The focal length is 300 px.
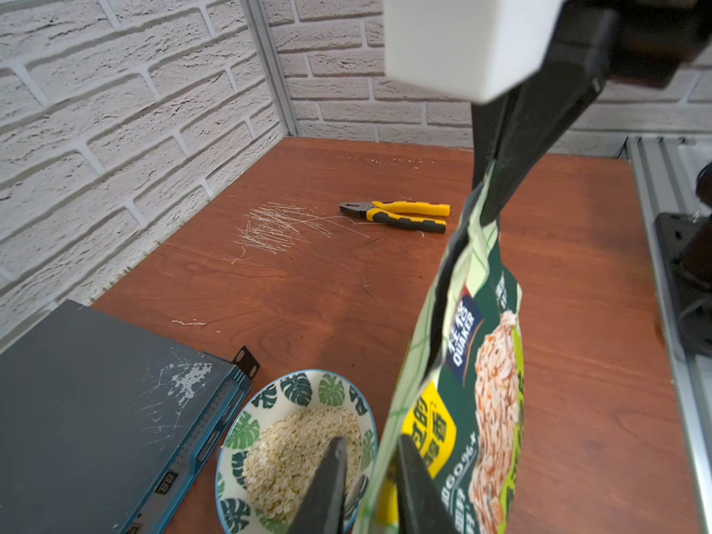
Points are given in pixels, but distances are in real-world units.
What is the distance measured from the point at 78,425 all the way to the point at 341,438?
0.324m

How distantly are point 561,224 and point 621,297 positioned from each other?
0.125 metres

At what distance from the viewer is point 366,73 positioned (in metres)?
0.634

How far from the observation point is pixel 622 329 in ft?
0.959

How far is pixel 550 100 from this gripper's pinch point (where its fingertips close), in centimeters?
14.6

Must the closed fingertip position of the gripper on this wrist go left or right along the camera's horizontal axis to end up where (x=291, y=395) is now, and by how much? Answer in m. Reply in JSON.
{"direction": "left", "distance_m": 0.064}

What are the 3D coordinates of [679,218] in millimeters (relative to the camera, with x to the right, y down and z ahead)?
(418, -58, 363)

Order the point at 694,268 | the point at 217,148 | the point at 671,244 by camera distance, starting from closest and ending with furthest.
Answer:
1. the point at 694,268
2. the point at 671,244
3. the point at 217,148

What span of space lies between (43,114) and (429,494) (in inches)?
23.68

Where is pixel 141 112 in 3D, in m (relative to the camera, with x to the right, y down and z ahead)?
(-0.346, -0.233, 0.515)

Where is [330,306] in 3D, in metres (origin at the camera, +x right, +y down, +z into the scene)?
(-0.031, 0.048, 0.381)

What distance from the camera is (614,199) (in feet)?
1.378

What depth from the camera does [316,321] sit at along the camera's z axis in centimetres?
36.9

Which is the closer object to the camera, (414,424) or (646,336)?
(414,424)

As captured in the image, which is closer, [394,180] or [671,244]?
[671,244]

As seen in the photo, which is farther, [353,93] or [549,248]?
[353,93]

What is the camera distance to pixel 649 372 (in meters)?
0.261

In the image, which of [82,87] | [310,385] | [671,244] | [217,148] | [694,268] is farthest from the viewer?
[217,148]

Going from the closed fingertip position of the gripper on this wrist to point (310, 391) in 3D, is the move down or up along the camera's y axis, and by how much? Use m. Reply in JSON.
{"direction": "down", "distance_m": 0.055}

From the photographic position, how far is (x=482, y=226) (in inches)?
5.84

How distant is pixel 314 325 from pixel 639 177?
0.531 meters

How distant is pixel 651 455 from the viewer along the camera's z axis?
22.1cm

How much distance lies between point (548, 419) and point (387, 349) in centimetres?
16.0

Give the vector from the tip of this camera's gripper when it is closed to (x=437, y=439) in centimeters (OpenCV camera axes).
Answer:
(2.4, 0.7, 1.3)

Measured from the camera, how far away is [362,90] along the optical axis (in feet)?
2.164

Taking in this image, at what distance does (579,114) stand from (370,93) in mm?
607

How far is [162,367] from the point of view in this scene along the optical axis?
1.020ft
